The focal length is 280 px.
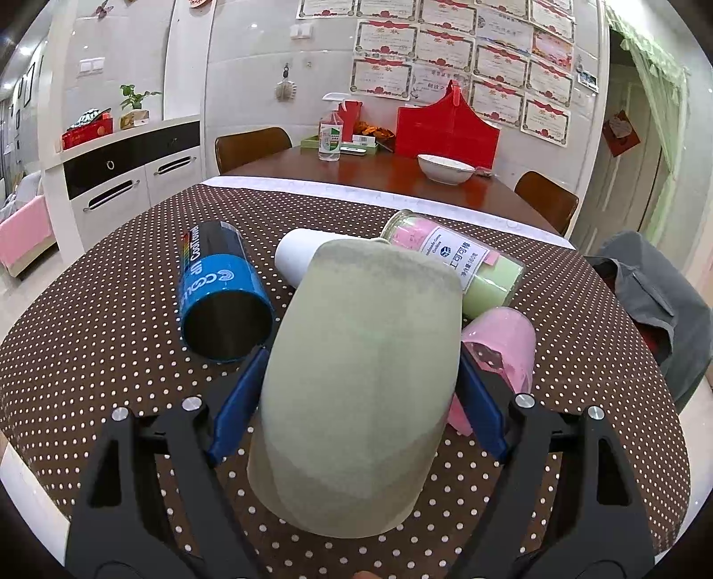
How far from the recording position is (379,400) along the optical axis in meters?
0.081

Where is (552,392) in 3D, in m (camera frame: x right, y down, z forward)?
(0.163, 0.099, 0.173)

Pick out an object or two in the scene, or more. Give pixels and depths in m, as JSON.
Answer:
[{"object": "pink cup", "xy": [504, 352], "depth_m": 0.133}, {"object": "pale green cup", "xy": [357, 383], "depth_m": 0.083}]

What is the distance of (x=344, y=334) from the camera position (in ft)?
0.300

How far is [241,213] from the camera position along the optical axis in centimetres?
38.9

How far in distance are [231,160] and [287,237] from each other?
0.682m

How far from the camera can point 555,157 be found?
1040 millimetres

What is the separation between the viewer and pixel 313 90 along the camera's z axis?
108.4 centimetres

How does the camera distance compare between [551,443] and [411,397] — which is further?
[411,397]

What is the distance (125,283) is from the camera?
0.224 meters

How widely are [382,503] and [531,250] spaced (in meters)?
0.454

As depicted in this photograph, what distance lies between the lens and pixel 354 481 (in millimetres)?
71

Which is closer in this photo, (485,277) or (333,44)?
(485,277)

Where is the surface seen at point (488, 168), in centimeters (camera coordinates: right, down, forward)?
(53.5, -44.1, 98.6)

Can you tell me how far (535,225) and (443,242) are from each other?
45.1 cm

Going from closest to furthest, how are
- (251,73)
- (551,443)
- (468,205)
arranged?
1. (551,443)
2. (468,205)
3. (251,73)

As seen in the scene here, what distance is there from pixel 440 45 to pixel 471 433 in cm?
138.2

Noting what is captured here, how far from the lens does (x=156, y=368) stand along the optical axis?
156 millimetres
